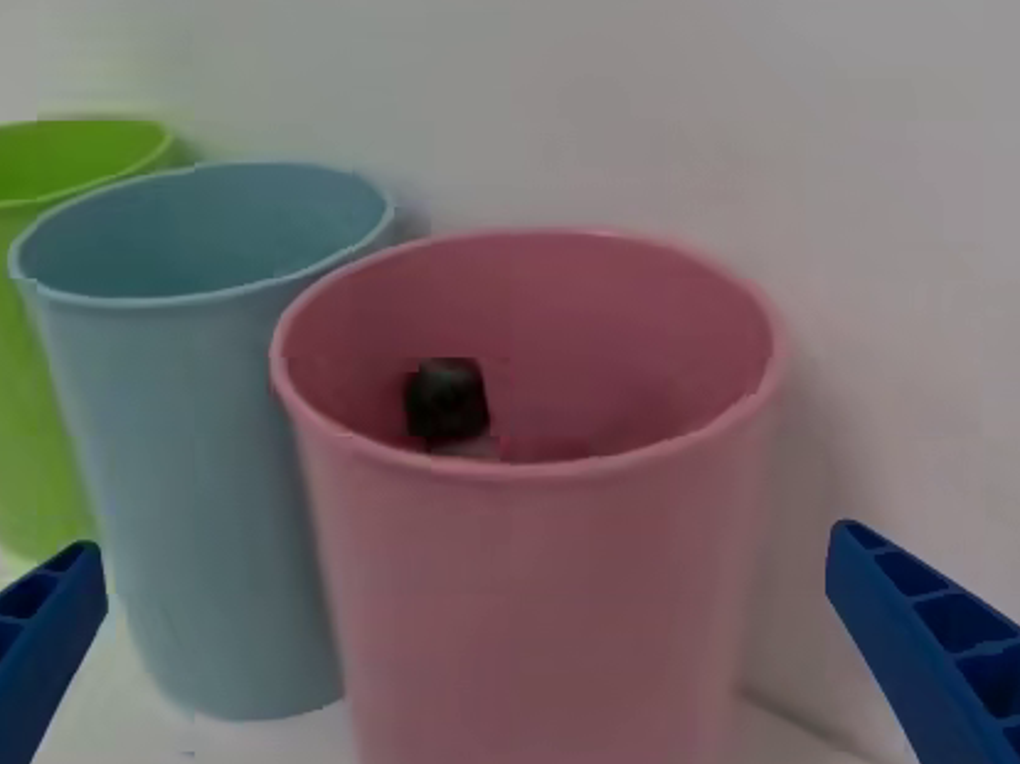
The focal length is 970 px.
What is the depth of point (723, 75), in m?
0.348
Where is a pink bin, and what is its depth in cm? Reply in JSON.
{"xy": [545, 674], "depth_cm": 28.5}
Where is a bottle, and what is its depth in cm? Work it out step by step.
Location: (444, 402)
Opposite edges: (406, 409), (483, 396)
Apparent span = √((483 − 406)² + (409 − 396)²) = 78 px
Real span ≈ 3.3 cm
Distance = focal length × real span ÷ apparent span = 970 × 3.3 ÷ 78 = 41.0 cm
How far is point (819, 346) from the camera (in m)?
0.359
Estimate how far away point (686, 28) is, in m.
0.352
